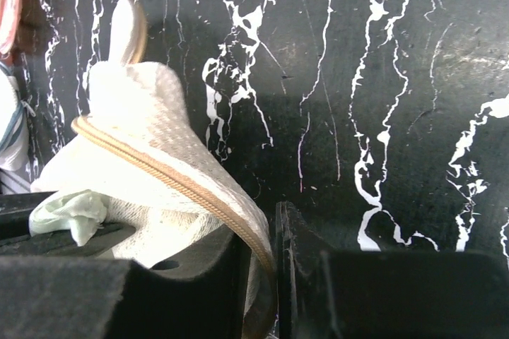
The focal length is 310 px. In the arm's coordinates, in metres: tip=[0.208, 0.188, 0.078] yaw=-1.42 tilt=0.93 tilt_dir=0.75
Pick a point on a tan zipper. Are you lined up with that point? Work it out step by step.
Tan zipper: pixel (158, 169)
Going straight down, the gripper lands at: (326, 186)
Error right in the image ≈ 0.001 m
Error up in the image ≈ 0.025 m
Image right, in the arm's axes = (cos(yaw), sin(yaw)) = (cos(-1.42), sin(-1.42)) = (0.150, -0.989)
Image up, in the arm's axes = (-sin(yaw), cos(yaw)) = (0.989, 0.150)
Move = error right × image right + error up × image up = 0.001 × (0.150, -0.989) + 0.025 × (0.989, 0.150) = (0.025, 0.003) m
Goal = tip + move = (0.208, 0.188) + (0.025, 0.003) = (0.233, 0.191) m
Length of the move = √(0.025² + 0.003²) = 0.025 m
Lined up (within 0.02 m)? 0.025 ≥ 0.02, so no
